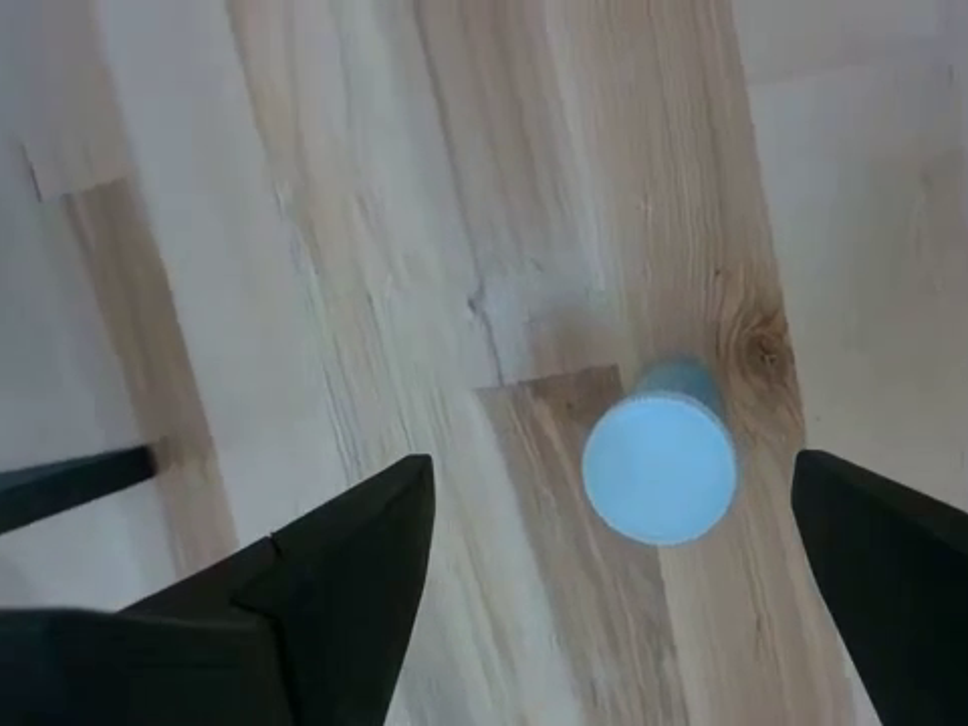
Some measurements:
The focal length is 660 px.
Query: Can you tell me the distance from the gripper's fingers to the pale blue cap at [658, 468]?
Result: Around 0.8 centimetres to the pale blue cap at [658, 468].
